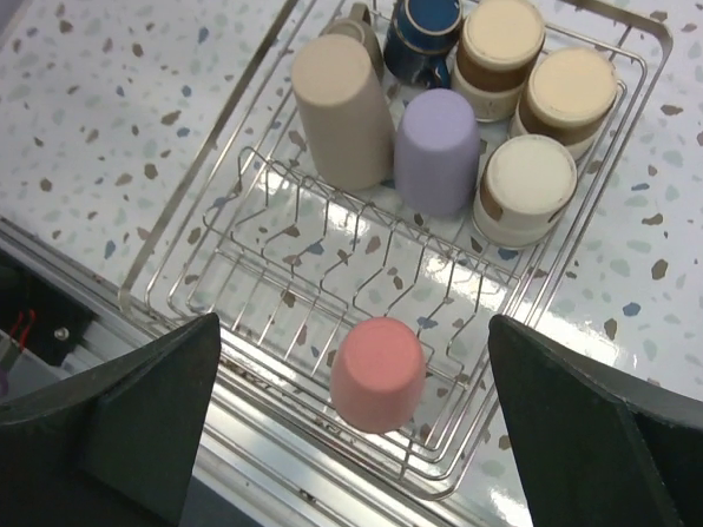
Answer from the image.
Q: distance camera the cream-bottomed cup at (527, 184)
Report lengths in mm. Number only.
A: 340
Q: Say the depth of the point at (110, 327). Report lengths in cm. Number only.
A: 49.8
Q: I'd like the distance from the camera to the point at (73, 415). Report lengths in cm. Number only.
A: 7.5
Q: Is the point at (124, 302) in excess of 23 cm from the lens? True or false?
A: True
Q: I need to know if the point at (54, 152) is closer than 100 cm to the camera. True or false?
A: True
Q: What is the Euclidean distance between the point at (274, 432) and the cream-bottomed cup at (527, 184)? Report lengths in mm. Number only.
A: 321
